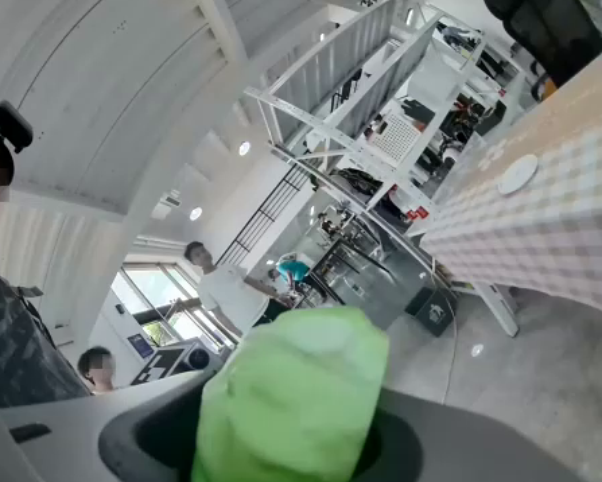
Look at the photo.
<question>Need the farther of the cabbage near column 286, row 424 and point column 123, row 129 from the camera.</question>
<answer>point column 123, row 129</answer>
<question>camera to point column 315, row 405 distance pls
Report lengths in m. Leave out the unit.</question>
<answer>0.058</answer>
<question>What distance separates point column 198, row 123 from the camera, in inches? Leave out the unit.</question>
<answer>67.7</answer>
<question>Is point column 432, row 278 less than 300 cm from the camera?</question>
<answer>yep</answer>
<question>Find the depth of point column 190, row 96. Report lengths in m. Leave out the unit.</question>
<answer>1.533</answer>
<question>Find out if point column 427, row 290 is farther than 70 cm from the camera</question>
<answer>yep</answer>
